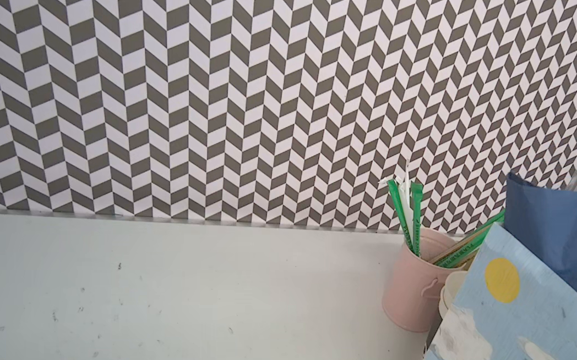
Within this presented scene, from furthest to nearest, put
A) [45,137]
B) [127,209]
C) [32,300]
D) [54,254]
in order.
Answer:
[127,209] → [45,137] → [54,254] → [32,300]

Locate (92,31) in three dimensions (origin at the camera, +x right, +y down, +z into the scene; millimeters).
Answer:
(-226, -162, 558)

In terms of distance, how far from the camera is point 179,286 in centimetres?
52.0

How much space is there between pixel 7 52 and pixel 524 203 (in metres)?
0.60

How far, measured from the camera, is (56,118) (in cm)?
59.3

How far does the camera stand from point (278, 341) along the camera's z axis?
455 mm

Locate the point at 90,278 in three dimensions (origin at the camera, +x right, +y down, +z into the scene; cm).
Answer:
(-23.6, 12.1, 51.3)

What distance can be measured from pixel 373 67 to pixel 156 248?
0.42 meters

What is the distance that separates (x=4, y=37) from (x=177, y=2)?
0.640 ft

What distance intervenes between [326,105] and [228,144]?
16.7cm

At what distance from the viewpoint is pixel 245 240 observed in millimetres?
626

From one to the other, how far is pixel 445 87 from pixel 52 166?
617 millimetres

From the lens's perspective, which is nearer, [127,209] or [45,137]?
[45,137]

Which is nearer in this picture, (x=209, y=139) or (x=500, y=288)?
(x=500, y=288)

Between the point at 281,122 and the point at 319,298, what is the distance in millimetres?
270

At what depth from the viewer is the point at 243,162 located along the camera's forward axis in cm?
64.9

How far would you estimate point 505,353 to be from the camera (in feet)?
0.74

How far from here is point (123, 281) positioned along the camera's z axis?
0.52 meters

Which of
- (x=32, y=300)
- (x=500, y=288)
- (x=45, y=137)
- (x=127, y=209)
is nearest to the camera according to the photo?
(x=500, y=288)

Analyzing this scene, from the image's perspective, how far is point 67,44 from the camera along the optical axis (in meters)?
0.56

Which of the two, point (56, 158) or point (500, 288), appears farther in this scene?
point (56, 158)

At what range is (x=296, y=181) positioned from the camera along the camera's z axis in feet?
2.21

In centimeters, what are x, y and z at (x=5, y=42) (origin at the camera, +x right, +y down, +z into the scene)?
(-31.4, -13.9, 55.6)
